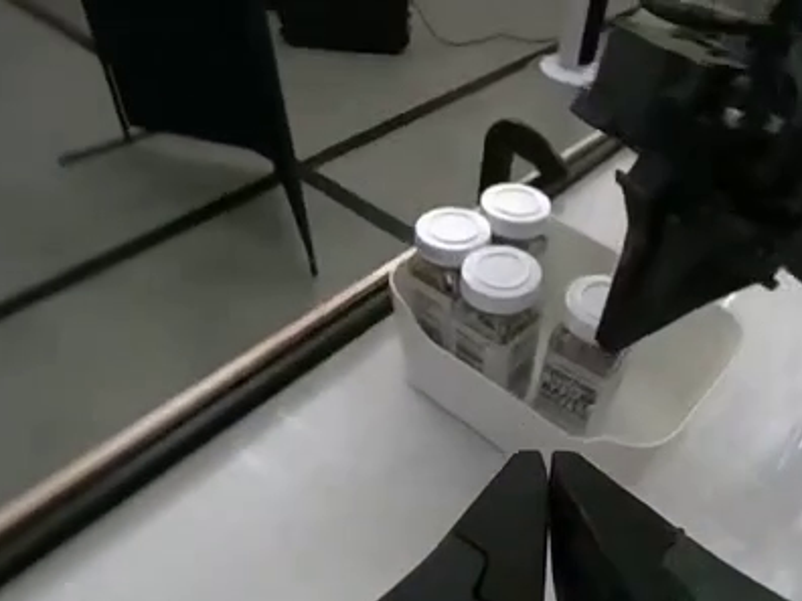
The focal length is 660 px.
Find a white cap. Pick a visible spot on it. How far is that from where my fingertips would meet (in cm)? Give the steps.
Where the fingertips would meet: pixel (551, 484), depth: about 11.0 cm
White cap: pixel (501, 276), depth: about 35.3 cm
Forward = object depth - fingertip depth = 35.3 - 11.0 = 24.3 cm
Right of the fingertips: about -0.4 cm
Down from the fingertips: about -6.9 cm
Distance = sqrt(forward^2 + right^2 + down^2) = sqrt(24.3^2 + (-0.4)^2 + (-6.9)^2) = 25.3 cm
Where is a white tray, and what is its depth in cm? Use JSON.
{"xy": [677, 363], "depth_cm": 43.8}
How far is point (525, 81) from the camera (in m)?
2.74
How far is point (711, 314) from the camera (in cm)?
40.6
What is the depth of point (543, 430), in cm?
36.6
